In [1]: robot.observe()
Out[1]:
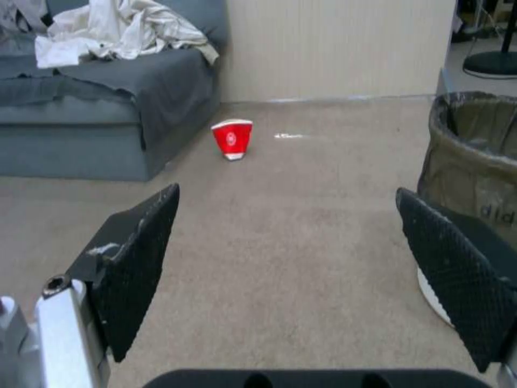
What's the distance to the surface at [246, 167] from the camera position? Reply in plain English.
It's roughly 93.1 cm from the lens.
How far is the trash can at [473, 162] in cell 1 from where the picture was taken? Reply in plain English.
Roughly 35.8 cm.
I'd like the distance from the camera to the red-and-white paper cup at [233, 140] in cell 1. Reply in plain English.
About 97.7 cm.
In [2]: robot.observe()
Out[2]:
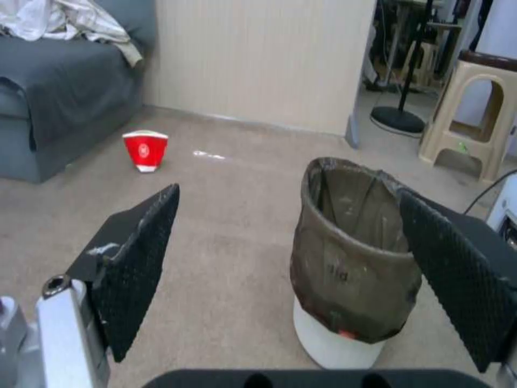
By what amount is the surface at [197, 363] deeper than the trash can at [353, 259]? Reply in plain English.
The surface at [197, 363] sits 9.0 cm further back.
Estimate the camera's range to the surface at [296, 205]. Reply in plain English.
Estimated at 96.3 cm.
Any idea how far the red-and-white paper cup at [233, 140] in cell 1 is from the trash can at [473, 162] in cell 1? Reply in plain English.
About 74.1 cm apart.
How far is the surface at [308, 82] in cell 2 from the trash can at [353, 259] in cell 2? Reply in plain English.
It's about 118.0 cm.
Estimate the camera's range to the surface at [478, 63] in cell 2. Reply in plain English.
124.6 cm or so.
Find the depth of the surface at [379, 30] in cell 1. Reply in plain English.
129.2 cm.
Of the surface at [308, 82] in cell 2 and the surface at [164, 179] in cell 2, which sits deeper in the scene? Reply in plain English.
The farther one is the surface at [308, 82] in cell 2.
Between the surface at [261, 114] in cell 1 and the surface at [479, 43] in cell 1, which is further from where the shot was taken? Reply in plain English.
The surface at [479, 43] in cell 1 is more distant.
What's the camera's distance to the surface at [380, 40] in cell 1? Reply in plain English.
That's 130.5 cm.
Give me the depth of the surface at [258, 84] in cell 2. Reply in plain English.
144.1 cm.
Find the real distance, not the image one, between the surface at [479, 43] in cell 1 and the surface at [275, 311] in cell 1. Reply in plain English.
Around 282.0 cm.
